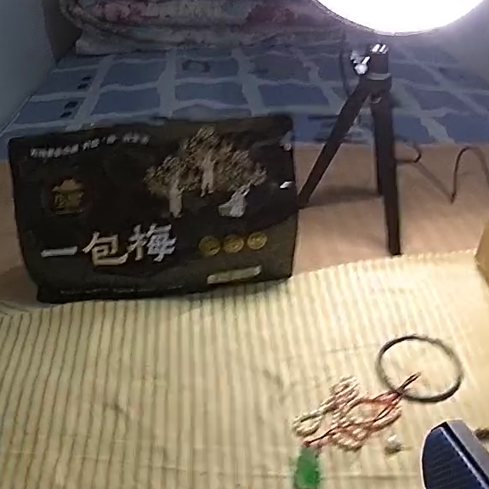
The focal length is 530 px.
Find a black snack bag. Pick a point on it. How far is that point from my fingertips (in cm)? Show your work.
Where the fingertips would meet: at (200, 409), depth: about 13.1 cm
Black snack bag: at (158, 213), depth: about 42.4 cm
Forward = object depth - fingertip depth = 42.4 - 13.1 = 29.3 cm
Right of the fingertips: about -3.4 cm
Down from the fingertips: about -8.4 cm
Straight-line distance = sqrt(forward^2 + right^2 + down^2) = sqrt(29.3^2 + (-3.4)^2 + (-8.4)^2) = 30.7 cm
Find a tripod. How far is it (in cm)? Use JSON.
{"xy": [382, 107], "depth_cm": 45.1}
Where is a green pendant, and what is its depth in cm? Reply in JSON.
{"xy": [309, 474], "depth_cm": 31.1}
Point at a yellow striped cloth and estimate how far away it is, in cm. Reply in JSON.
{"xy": [73, 417], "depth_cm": 35.4}
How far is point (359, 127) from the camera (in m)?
0.762
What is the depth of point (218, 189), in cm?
42.3
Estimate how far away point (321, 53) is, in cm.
110.5
